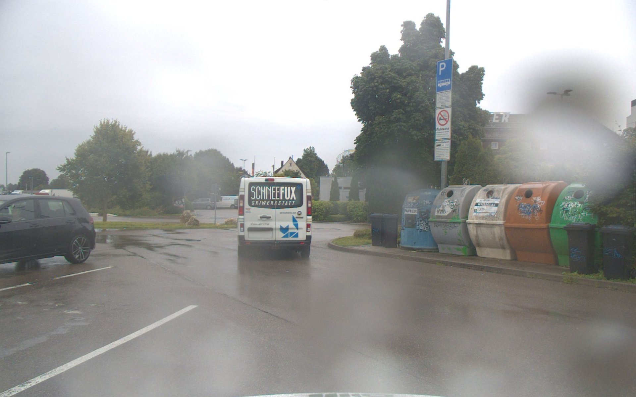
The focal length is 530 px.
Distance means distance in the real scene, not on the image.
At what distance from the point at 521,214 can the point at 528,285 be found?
265cm

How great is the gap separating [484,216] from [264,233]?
519cm

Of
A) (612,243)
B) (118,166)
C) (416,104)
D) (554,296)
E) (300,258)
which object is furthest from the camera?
(118,166)

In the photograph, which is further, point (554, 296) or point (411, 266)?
point (411, 266)

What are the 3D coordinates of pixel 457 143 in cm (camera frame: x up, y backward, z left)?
(167, -1818, -455)

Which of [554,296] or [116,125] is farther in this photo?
[116,125]

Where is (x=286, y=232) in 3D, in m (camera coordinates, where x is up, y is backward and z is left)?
(-0.84, -12.88, 0.88)

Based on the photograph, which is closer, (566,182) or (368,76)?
(566,182)

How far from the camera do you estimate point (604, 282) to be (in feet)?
30.2

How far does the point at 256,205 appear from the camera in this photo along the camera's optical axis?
12.8 metres

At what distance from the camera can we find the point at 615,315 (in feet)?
23.0

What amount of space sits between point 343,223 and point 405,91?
1106 inches

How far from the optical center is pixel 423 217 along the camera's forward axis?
14.3 m

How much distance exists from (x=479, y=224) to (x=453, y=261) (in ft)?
3.85

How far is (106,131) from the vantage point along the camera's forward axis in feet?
97.4

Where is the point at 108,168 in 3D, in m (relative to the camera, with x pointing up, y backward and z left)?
(1.38, -28.70, 11.53)

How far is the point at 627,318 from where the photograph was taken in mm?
6829

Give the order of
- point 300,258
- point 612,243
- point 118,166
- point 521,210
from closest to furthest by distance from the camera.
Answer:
point 612,243 < point 521,210 < point 300,258 < point 118,166

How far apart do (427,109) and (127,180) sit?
19.5 meters

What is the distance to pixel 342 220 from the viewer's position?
45205 millimetres

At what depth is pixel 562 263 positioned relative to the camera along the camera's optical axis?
37.1 feet

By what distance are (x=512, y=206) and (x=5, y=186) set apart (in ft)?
155

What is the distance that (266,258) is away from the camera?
42.0 feet
